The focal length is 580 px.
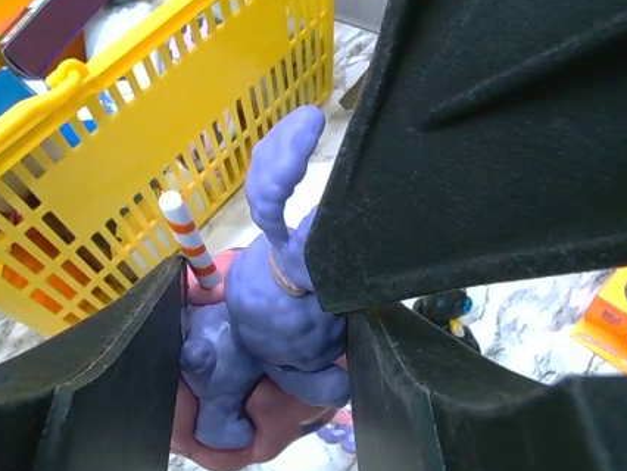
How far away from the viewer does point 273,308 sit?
114 mm

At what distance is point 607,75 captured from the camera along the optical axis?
6.4 centimetres

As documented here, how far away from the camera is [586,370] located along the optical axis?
435mm

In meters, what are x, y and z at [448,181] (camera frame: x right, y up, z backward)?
(0.018, 0.007, -0.080)

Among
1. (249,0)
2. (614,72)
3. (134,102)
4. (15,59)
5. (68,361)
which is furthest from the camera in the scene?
(15,59)

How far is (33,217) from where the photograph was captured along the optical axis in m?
0.375

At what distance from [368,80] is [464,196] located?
0.022 m

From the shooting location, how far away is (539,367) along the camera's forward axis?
0.441 metres

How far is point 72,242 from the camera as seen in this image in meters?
0.419

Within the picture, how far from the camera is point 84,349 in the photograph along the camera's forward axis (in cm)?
8.9

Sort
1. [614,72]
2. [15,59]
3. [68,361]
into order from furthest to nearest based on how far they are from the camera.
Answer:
[15,59], [68,361], [614,72]

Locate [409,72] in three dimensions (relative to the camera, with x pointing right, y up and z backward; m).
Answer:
(0.013, 0.022, -0.079)

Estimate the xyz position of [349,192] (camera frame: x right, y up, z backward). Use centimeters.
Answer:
(0.6, 0.7, -9.1)

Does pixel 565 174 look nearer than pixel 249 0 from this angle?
Yes

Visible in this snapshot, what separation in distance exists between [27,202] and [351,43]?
1.470 ft

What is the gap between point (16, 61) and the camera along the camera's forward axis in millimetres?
512

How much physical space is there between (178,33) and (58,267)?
0.192 meters

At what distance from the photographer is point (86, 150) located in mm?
383

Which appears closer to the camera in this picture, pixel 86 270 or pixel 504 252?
pixel 504 252

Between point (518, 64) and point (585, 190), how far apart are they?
0.055ft

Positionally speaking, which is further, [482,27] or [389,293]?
[389,293]

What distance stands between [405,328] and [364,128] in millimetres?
38
